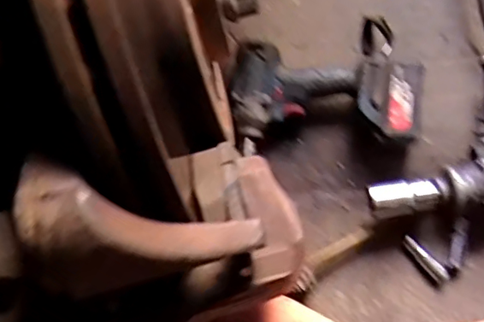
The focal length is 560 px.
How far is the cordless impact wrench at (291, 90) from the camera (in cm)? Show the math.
Opposite edges: (231, 77), (423, 81)
Actual size across the line of sight ≈ 24.3 cm
Apparent size = sqrt((423 - 231)^2 + (81 - 77)^2) = 192 px
Distance from the camera = focal length * actual size / apparent size = 560 * 24.3 / 192 = 70.9 cm
